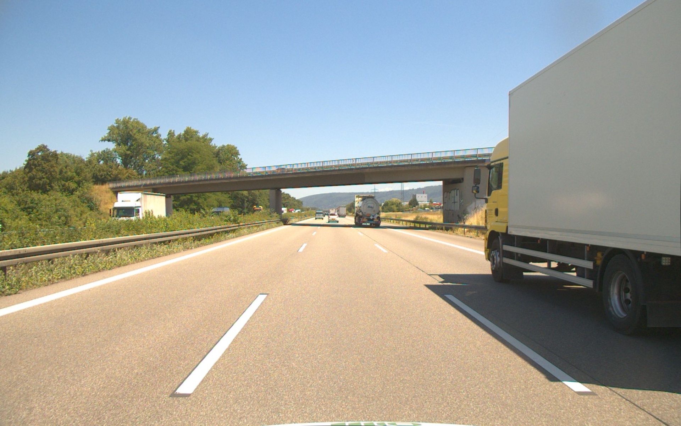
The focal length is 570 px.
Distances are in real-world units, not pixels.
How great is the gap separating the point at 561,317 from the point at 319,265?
914 centimetres

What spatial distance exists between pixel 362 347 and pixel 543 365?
6.45 ft

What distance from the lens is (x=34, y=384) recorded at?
5.08 metres

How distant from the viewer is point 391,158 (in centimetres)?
6162

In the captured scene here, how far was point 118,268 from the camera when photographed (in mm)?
15498

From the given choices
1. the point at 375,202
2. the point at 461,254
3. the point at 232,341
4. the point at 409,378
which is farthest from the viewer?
the point at 375,202

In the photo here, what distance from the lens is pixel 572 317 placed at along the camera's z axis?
8560 millimetres

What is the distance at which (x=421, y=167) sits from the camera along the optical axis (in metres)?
58.9

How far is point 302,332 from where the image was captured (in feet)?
24.3

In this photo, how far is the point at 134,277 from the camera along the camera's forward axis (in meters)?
13.2

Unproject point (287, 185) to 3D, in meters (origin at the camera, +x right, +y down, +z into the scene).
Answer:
(-7.54, -2.96, 73.92)

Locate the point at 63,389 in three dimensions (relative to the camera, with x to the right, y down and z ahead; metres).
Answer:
(-2.45, 1.48, 4.96)

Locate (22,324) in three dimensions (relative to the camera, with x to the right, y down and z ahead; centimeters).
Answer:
(-433, 146, 767)

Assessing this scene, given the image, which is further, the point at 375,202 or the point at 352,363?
the point at 375,202

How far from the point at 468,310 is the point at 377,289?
2853mm

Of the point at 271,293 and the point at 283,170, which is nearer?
the point at 271,293

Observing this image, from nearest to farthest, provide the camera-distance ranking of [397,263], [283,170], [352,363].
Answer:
[352,363] < [397,263] < [283,170]

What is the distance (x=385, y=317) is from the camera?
8.61 m

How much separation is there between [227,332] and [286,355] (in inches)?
61.5

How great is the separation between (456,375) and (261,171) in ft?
235

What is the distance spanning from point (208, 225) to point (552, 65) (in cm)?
2226

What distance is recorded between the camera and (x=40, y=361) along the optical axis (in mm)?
5869

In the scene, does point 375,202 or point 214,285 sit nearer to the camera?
point 214,285
